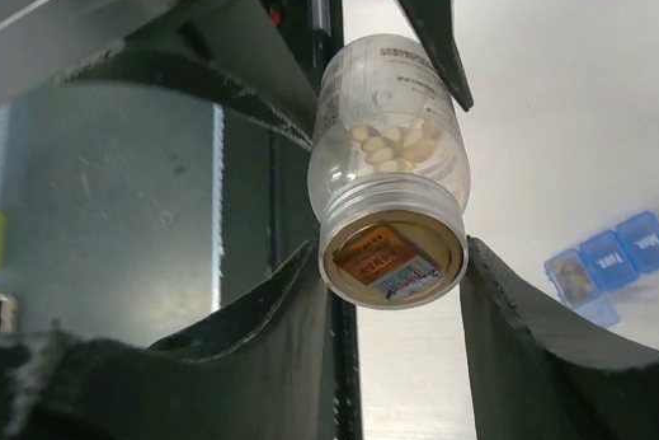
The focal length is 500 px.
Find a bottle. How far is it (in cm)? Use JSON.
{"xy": [389, 167], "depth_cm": 13.7}
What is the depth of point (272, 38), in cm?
18.4
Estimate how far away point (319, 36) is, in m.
0.500
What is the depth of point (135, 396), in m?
0.046
